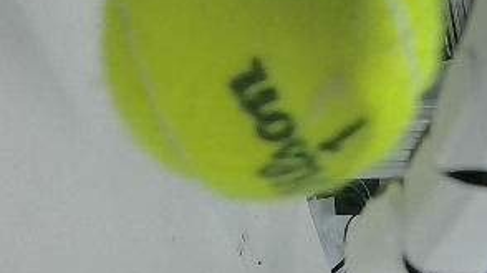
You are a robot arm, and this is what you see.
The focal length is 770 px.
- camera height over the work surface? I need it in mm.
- 260 mm.
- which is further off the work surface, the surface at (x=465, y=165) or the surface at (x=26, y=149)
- The surface at (x=465, y=165).
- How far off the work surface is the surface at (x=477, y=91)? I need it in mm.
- 248 mm.
